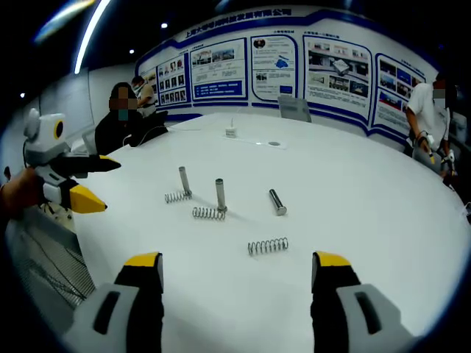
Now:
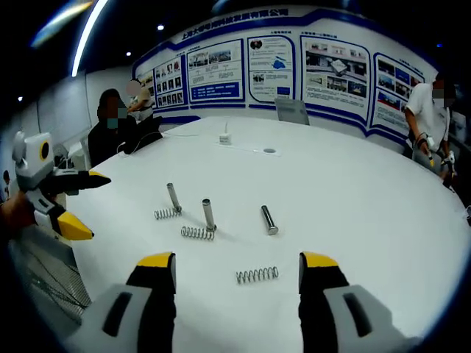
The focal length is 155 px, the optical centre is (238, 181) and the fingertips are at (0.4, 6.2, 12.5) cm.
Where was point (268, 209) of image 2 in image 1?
[276, 192]
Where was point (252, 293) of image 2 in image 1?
[264, 264]
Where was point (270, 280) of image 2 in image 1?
[281, 251]
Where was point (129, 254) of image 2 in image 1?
[138, 236]
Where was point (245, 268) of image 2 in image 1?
[257, 240]
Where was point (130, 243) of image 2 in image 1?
[139, 225]
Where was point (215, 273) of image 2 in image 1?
[226, 248]
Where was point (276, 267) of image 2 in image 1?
[286, 238]
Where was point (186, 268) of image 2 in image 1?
[196, 246]
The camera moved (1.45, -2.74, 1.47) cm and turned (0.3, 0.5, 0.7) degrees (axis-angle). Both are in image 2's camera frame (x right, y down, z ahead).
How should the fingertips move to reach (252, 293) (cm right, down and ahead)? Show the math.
Match in image 1: (264, 264)
Lens distortion: too large to triangulate
Estimated depth ≈ 14.9 cm
Right of the camera ≈ 1.7 cm
Down from the camera ≈ 13.2 cm
Offset = (right, down, depth) − fingertips = (1.7, 13.2, 14.9) − (0.4, 6.2, 12.5) = (1.3, 7.0, 2.4) cm
If I closed now, would that point be between the fingertips? no
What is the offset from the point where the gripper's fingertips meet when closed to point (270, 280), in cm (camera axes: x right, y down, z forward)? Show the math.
Match in image 1: (281, 251)
Lens distortion: too large to triangulate
Estimated depth ≈ 16.2 cm
Right of the camera ≈ 4.0 cm
Down from the camera ≈ 12.3 cm
Offset = (right, down, depth) − fingertips = (4.0, 12.3, 16.2) − (0.4, 6.2, 12.5) = (3.6, 6.1, 3.7) cm
If I closed now, would that point be between the fingertips? no
